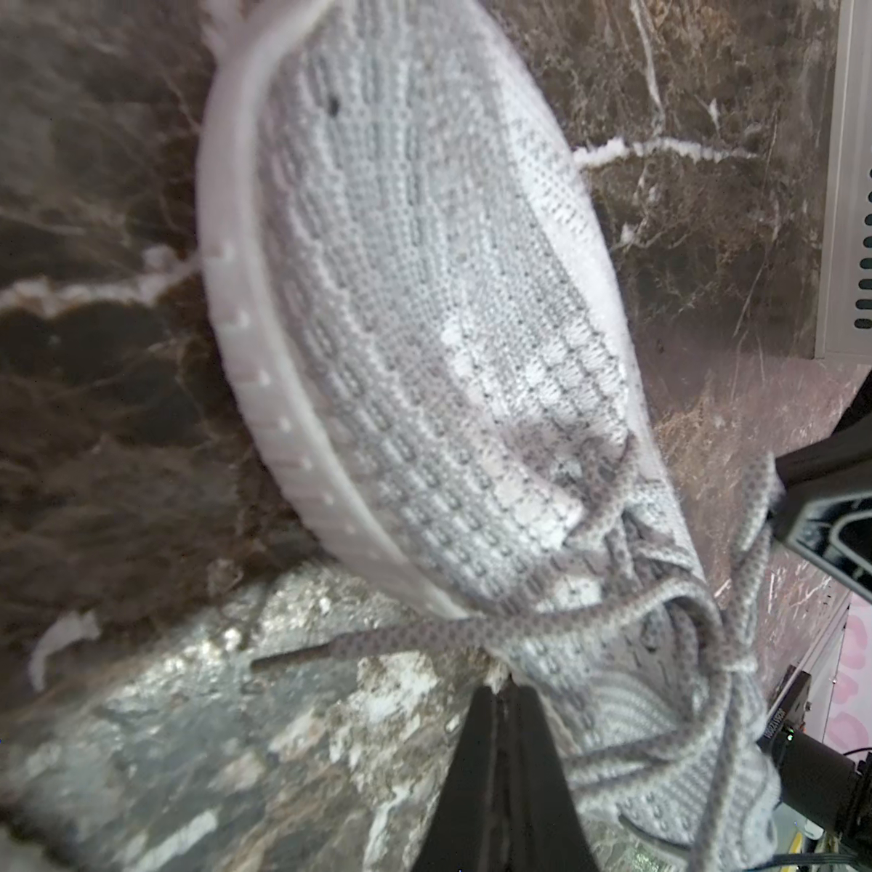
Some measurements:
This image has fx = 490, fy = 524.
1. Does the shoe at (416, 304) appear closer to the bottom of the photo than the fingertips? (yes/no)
no
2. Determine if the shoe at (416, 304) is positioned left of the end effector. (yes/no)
yes
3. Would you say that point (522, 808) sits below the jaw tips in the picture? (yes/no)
yes
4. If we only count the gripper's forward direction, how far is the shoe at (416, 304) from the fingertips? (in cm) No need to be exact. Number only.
2
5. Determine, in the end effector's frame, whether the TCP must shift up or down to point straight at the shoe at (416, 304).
up
